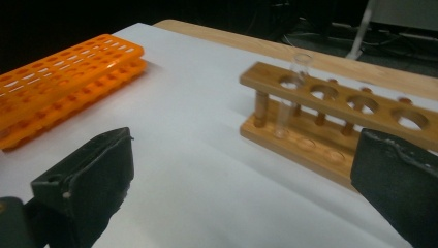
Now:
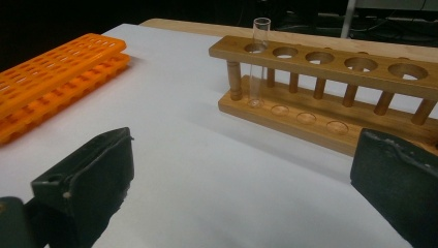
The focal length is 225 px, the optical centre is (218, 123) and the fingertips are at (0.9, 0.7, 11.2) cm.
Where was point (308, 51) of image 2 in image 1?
[348, 93]
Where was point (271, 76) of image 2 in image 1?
[297, 106]
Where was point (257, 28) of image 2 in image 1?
[297, 64]
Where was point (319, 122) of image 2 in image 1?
[347, 163]
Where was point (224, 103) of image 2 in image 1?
[247, 129]
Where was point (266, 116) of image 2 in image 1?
[291, 149]
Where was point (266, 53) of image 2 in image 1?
[302, 90]
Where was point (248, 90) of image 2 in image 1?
[274, 118]
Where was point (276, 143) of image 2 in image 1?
[300, 179]
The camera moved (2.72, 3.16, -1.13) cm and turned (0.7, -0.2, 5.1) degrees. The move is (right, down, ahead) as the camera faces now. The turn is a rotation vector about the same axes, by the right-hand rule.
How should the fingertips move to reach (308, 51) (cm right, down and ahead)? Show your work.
Match in image 1: (348, 93)
Lens distortion: small
Without the rotation = (348, 93) rotated by (-0.7, 0.2, -5.1) degrees = (346, 84)
Parallax in x = 346 − 308 = 38 px
Pixels from centre = 346 − 218 = 128 px
Depth = (focal length × move right − pixels from centre × move ahead) / parallax = (225 × 2.72 − 128 × (-1.13)) / 38 = (612 − (-144.64)) / 38 = 756.64 / 38 = 19.9 cm
Right of the camera = (x − centre x) × depth / focal length = (308 − 218) × 19.9 / 225 = 8.0 cm
Down from the camera = (y − centre y) × depth / focal length = (51 − 123) × 19.9 / 225 = -6.4 cm
From the fingertips = (right, down, depth) − fingertips = (8.0, -6.4, 19.9) − (0.9, 0.7, 11.2) = (7.1, -7.1, 8.7) cm
Between the fingers? no
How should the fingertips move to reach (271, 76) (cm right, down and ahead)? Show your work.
Match in image 1: (297, 106)
Lens distortion: small
Without the rotation = (297, 106) rotated by (-0.7, 0.2, -5.1) degrees = (296, 102)
Parallax in y = 102 − 76 = 26 px
Pixels from centre = 102 − 123 = -21 px
Depth = (focal length × move down − pixels from centre × move ahead) / parallax = (225 × 3.16 − (-21) × (-1.13)) / 26 = (711 − 23.73) / 26 = 687.27 / 26 = 26.4 cm
Right of the camera = (x − centre x) × depth / focal length = (271 − 218) × 26.4 / 225 = 6.2 cm
Down from the camera = (y − centre y) × depth / focal length = (76 − 123) × 26.4 / 225 = -5.5 cm
From the fingertips = (right, down, depth) − fingertips = (6.2, -5.5, 26.4) − (0.9, 0.7, 11.2) = (5.3, -6.2, 15.2) cm
Between the fingers? no
